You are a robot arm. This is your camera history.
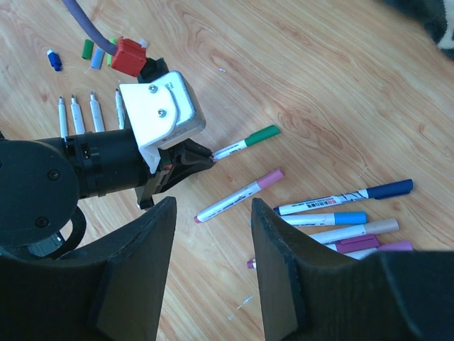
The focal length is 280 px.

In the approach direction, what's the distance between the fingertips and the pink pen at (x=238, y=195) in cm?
10.7
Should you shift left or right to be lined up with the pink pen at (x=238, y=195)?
right
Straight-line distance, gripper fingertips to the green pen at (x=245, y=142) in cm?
19.3
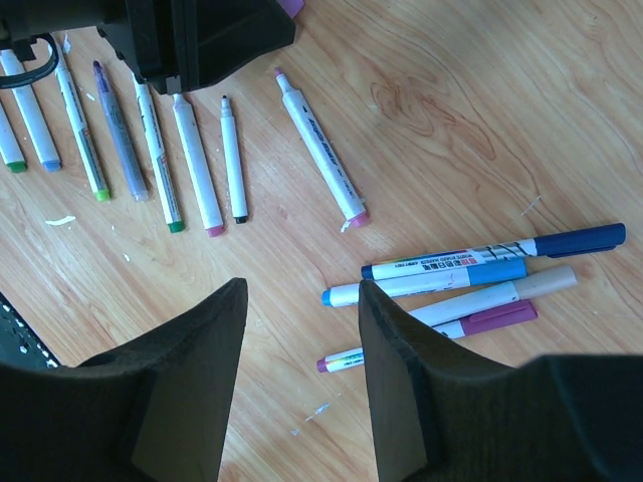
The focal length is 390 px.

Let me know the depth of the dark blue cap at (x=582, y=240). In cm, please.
20.6
